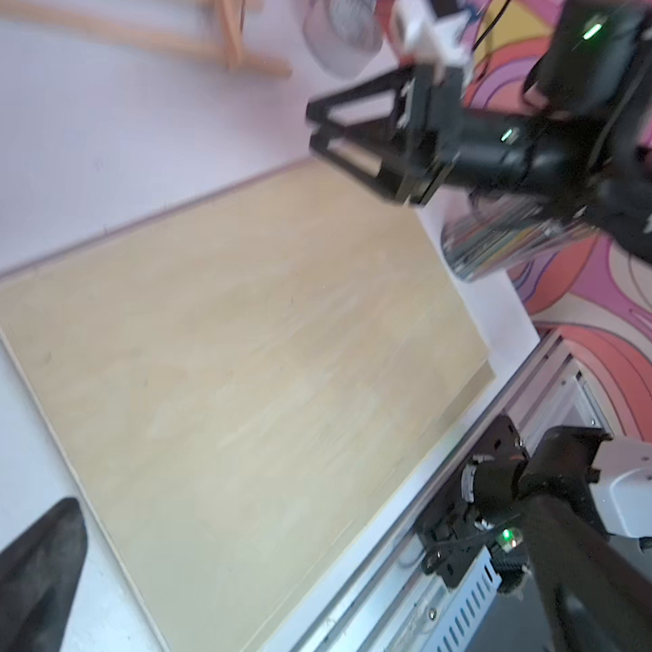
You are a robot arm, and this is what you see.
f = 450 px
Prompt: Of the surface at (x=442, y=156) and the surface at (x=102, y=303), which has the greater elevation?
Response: surface at (x=442, y=156)

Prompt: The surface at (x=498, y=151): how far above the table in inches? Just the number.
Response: 8.9

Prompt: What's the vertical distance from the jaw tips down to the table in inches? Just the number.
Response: 11.2

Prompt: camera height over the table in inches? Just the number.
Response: 14.8

